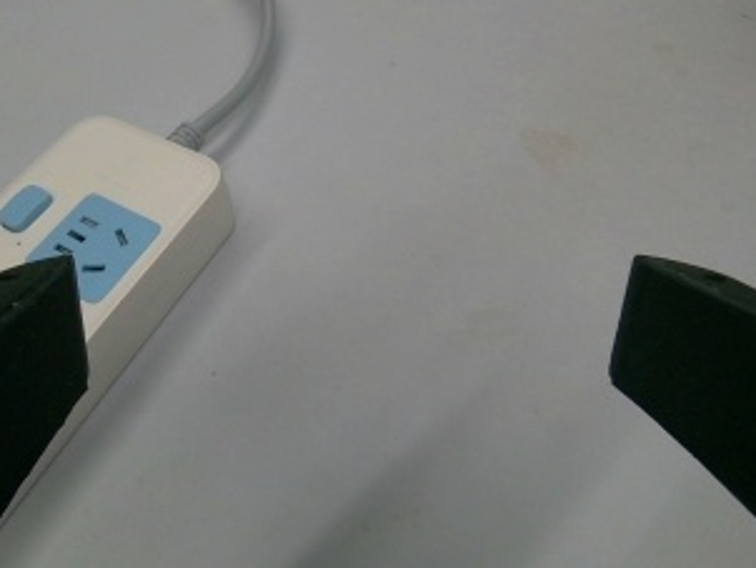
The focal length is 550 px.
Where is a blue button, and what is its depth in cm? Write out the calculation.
Location: (21, 211)
Endpoints: (5, 227), (42, 190)
Apparent size = sqrt((42 - 5)**2 + (227 - 190)**2) = 52 px
Physical size ~ 1.7 cm
Depth = focal length * physical size / apparent size = 550 * 1.7 / 52 = 18.0 cm
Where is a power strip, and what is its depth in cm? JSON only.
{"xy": [118, 201], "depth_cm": 18.6}
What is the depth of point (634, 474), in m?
0.157
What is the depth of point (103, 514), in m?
0.161
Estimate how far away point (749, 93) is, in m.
0.232
